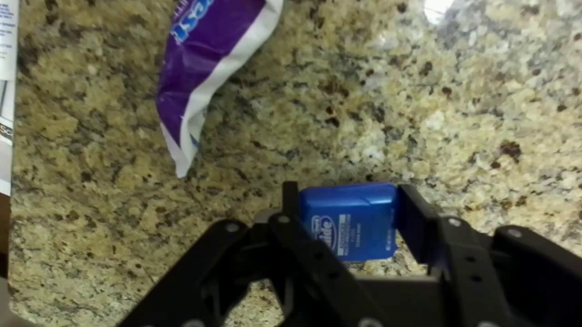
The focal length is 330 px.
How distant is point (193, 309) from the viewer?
8.1 centimetres

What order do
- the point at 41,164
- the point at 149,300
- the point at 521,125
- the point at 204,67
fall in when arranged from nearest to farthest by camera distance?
the point at 149,300 → the point at 204,67 → the point at 521,125 → the point at 41,164

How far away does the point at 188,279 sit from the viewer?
0.298ft

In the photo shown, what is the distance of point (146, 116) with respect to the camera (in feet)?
0.63

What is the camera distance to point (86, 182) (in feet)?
0.71

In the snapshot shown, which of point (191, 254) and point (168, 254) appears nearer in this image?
point (191, 254)

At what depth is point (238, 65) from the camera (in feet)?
0.50

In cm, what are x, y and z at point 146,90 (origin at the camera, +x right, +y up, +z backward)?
(-8.0, 4.1, -18.5)

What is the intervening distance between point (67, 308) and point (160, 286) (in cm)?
24.8

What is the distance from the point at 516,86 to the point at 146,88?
19.2cm

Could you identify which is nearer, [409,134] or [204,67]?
[204,67]

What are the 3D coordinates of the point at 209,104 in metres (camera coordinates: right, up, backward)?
(-0.045, 0.034, -0.185)

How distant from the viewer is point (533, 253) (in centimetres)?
10.7

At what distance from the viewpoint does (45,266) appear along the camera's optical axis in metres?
0.25

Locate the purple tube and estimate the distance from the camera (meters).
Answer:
(207,63), 0.147 meters

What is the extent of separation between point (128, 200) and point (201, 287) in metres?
0.15

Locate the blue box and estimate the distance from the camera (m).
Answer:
[353,236], 0.157 m

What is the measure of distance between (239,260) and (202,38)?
0.09m

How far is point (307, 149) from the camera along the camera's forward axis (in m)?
0.19
